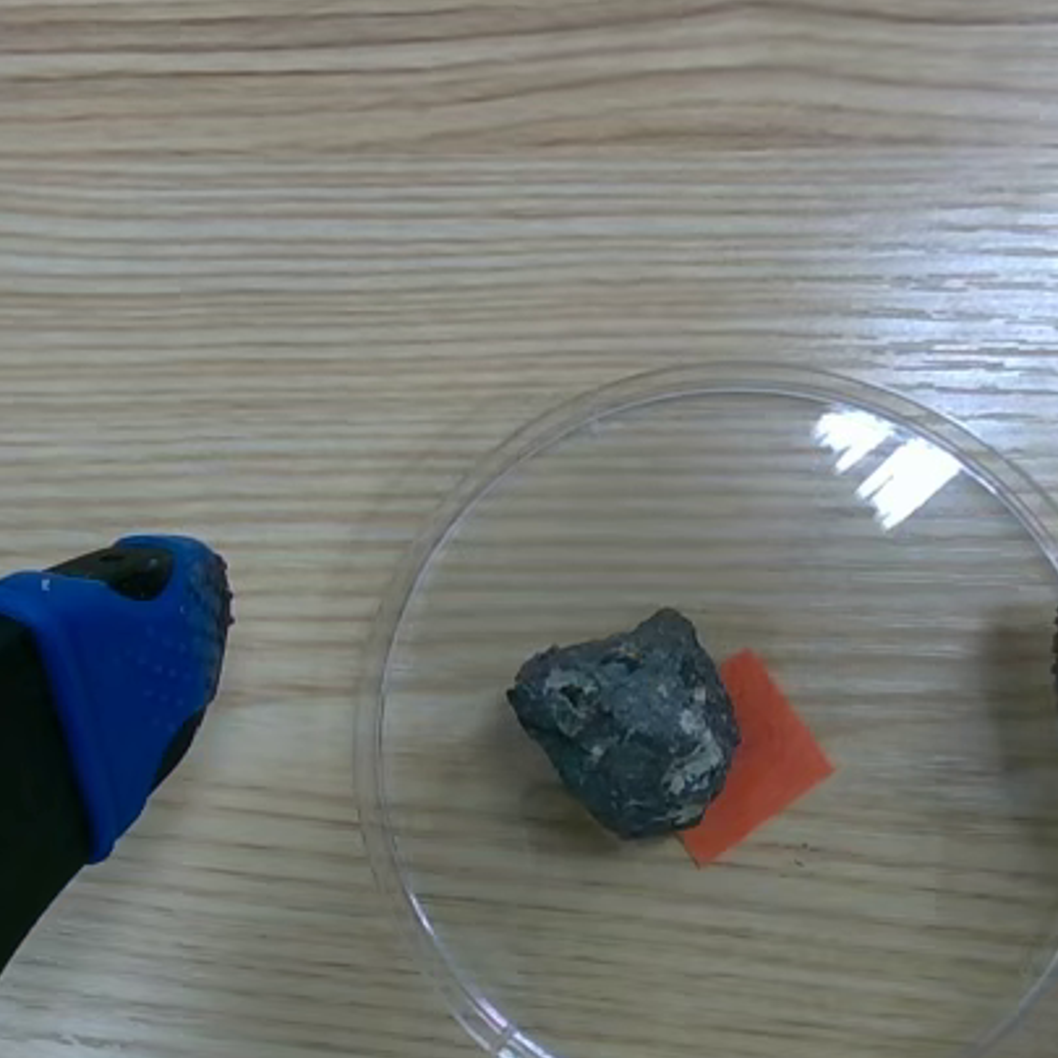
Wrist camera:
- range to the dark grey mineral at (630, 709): 11 cm
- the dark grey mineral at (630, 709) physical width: 2 cm
